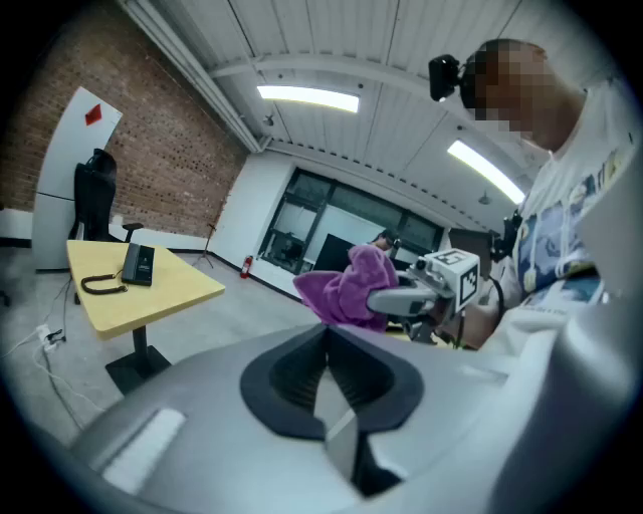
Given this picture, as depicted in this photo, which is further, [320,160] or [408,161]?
[320,160]

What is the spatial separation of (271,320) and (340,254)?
53.93 inches

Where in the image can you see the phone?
[137, 266]

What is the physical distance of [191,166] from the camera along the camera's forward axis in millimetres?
1702

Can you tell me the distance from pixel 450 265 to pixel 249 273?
3.133m

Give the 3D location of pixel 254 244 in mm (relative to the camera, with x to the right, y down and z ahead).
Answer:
(-1313, -142, 2760)

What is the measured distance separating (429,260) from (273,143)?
11.637ft

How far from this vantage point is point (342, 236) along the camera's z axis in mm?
2881

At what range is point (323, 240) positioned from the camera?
2900mm

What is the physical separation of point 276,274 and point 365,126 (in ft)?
9.230

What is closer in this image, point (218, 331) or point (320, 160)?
point (218, 331)

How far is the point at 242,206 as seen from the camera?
2782 millimetres

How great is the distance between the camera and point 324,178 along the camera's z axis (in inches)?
117.42

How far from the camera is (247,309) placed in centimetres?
176.1

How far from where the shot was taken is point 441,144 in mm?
1289

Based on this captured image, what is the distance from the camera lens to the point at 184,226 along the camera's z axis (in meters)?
2.035

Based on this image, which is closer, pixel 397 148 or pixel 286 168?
pixel 397 148

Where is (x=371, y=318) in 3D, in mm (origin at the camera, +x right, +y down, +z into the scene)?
(63, 89, 185)
